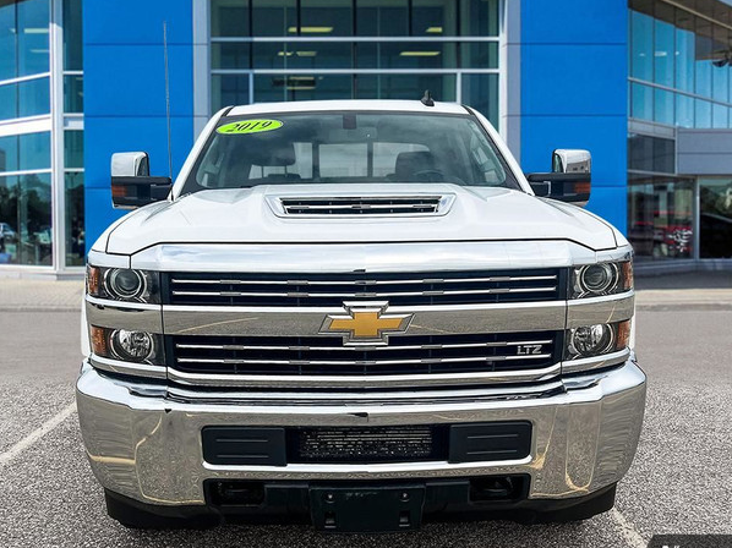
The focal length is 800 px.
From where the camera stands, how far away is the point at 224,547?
3449mm

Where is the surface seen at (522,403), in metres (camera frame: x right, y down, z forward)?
(0.55, 0.45, 2.81)

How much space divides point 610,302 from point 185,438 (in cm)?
160

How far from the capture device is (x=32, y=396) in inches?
261

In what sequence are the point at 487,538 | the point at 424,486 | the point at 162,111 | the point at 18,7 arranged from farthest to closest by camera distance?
the point at 18,7
the point at 162,111
the point at 487,538
the point at 424,486

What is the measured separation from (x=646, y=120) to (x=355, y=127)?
1839cm

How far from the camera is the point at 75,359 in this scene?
338 inches

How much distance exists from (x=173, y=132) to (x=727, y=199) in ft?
52.7

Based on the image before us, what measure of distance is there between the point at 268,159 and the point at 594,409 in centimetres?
236

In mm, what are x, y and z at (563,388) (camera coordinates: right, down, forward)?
(711, 412, 2888)

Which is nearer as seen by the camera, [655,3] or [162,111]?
[162,111]

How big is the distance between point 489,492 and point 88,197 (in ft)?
53.1

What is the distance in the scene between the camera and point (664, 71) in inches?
870

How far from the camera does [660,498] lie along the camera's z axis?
13.5 ft

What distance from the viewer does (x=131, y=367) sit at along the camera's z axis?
113 inches

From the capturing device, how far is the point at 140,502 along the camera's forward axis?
2.90 metres

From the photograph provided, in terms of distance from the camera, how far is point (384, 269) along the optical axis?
109 inches

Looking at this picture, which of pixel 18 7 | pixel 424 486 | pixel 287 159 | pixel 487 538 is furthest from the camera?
pixel 18 7

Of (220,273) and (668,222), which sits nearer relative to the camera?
(220,273)

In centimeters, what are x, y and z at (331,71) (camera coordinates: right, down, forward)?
(-78, -454, 1799)

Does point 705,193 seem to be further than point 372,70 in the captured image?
Yes

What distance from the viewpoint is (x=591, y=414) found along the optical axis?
9.32 ft

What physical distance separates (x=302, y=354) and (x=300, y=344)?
38mm
